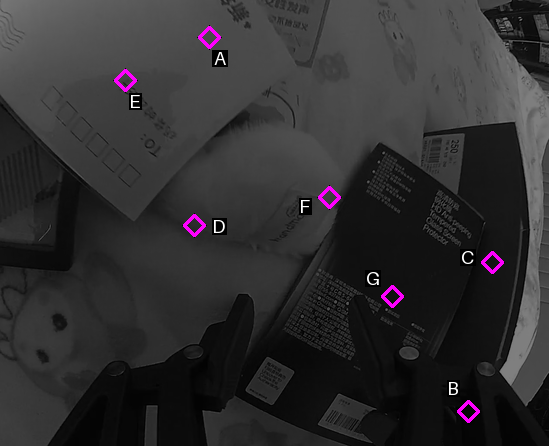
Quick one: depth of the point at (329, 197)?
roughly 12.2 cm

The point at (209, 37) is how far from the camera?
roughly 7.4 cm

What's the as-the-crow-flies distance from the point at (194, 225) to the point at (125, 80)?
roughly 6.3 cm

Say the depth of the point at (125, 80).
roughly 6.5 cm

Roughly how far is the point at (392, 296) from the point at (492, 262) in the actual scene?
roughly 10.2 cm

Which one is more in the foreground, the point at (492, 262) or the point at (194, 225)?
the point at (194, 225)

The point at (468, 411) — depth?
roughly 4.9 cm

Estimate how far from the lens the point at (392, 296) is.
roughly 13.7 cm

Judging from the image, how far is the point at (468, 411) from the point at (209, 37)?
roughly 14.5 cm

